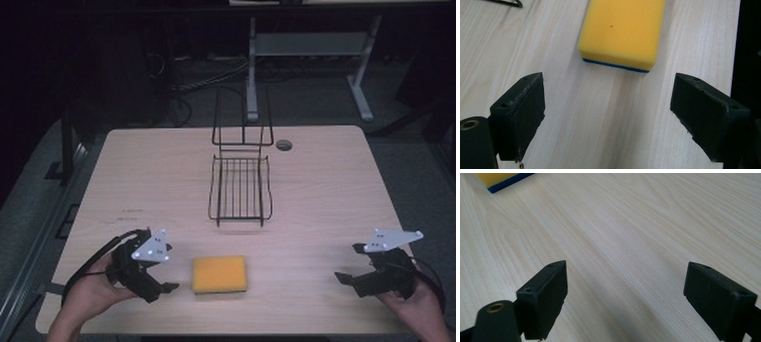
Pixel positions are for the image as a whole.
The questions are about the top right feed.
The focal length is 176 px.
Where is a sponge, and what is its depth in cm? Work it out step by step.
Pixel: (623, 19)
Endpoints: (587, 13), (661, 24)
Span in pixels = sqrt((661 - 587)**2 + (24 - 13)**2) = 75 px
Actual span ~ 6.8 cm
Distance = focal length * actual span / span in pixels = 176 * 6.8 / 75 = 16.0 cm
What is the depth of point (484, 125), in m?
0.062
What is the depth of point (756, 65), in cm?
26.4
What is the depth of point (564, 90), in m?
0.183
